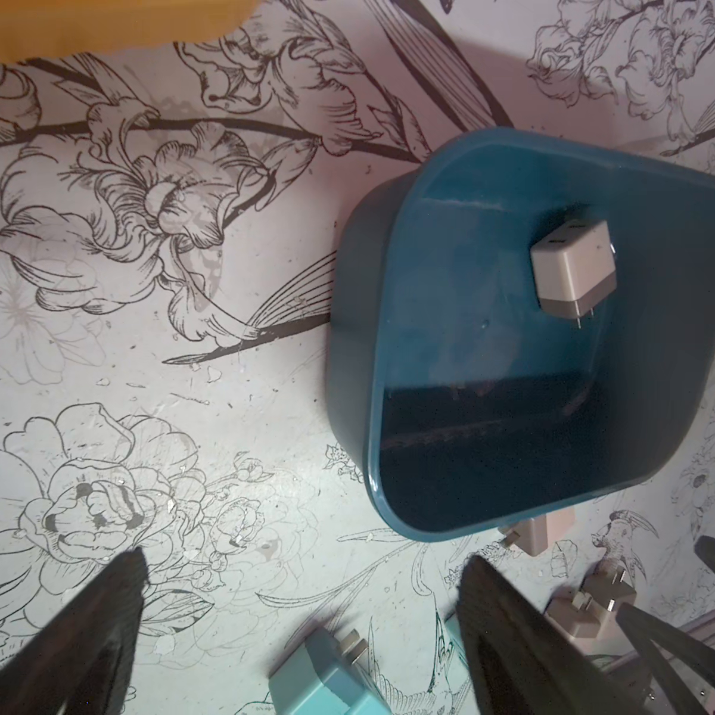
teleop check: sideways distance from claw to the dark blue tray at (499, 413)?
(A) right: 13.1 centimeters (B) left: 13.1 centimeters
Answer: A
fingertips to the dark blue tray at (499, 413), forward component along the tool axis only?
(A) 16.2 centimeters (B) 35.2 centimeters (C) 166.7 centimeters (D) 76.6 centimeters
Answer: A
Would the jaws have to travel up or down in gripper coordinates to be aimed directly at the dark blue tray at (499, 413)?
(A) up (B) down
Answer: B
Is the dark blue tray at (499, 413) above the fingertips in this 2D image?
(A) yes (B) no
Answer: A
